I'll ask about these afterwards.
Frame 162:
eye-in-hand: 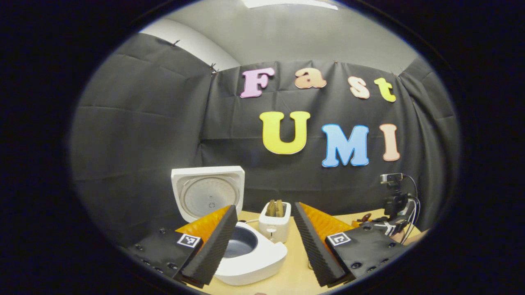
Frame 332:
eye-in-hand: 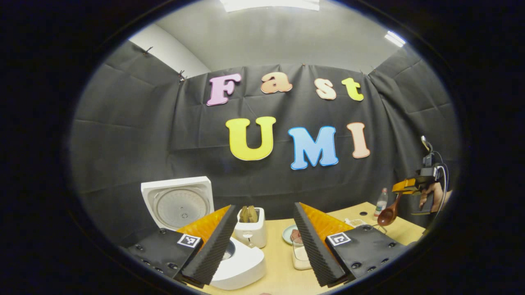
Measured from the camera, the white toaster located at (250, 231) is 0.469 meters away.
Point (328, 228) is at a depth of 0.082 meters.
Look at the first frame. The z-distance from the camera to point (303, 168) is 0.840 meters.
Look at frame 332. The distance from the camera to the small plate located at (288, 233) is 0.573 meters.
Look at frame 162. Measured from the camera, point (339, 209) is 0.739 meters away.
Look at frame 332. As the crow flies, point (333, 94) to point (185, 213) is 1.271 meters.
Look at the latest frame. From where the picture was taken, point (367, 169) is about 0.785 meters away.
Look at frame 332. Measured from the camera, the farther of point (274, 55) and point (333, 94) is point (274, 55).
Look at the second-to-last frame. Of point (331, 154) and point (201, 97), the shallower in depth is point (331, 154).
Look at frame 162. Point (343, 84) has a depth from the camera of 0.760 meters.
